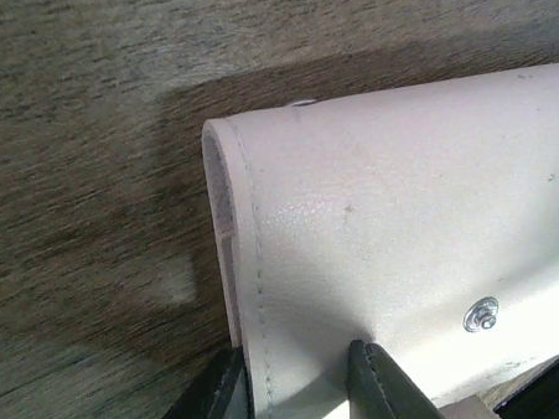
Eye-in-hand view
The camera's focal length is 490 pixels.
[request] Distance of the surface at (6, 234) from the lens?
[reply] 7.0 centimeters
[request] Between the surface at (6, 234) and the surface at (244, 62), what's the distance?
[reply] 4.3 centimeters
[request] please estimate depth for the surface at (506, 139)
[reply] 8.4 centimeters
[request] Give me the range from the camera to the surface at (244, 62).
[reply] 7.7 centimeters
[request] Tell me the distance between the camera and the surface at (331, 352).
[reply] 8.6 centimeters
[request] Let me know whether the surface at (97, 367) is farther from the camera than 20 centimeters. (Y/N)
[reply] N
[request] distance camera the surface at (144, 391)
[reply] 9.1 centimeters
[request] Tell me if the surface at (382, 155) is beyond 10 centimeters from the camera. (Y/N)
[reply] N
